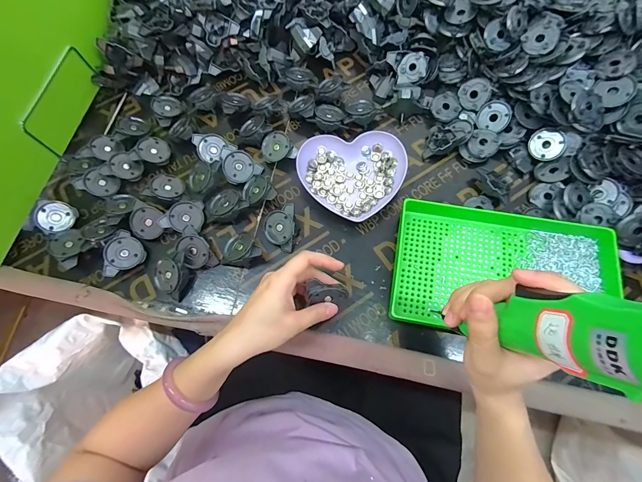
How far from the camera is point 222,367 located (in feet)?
1.038

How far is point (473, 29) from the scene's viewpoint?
436 mm

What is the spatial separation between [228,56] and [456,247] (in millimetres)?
452

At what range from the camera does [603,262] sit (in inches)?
14.69

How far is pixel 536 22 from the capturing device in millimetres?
423

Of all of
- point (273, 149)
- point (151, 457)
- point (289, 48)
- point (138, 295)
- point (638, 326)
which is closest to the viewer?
point (638, 326)

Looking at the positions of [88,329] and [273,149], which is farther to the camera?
[88,329]

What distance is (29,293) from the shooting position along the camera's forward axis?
39.6 cm

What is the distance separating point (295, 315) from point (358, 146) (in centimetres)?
25.8

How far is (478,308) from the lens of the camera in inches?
8.71

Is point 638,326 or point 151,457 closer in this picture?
point 638,326

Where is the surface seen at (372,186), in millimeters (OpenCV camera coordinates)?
(72, -76, 442)

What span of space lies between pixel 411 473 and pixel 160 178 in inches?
20.93

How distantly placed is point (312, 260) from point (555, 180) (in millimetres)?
346

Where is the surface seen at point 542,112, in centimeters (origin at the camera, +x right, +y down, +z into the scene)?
(29.0, -16.8, 41.5)

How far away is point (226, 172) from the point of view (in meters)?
0.442

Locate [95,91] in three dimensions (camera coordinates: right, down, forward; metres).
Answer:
(-0.353, -0.234, 0.497)

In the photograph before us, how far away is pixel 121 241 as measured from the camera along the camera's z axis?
405 mm

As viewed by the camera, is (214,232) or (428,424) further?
(428,424)

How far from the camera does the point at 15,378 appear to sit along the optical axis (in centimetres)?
52.7

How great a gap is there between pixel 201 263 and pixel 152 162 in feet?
0.573

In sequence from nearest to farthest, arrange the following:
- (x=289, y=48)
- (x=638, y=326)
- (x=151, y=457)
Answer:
(x=638, y=326)
(x=151, y=457)
(x=289, y=48)

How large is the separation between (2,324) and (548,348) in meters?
1.090
